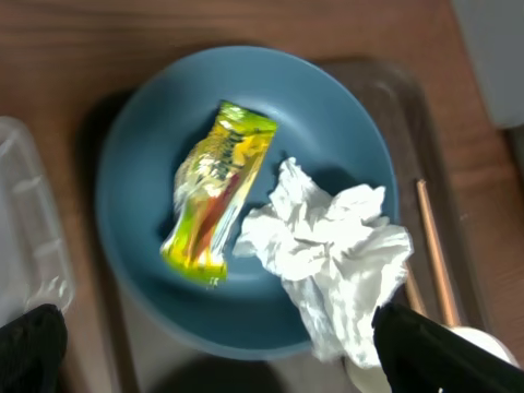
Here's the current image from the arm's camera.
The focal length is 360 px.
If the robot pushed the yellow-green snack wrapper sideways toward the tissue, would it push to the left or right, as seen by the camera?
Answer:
right
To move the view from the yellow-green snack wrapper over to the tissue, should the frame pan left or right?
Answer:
right
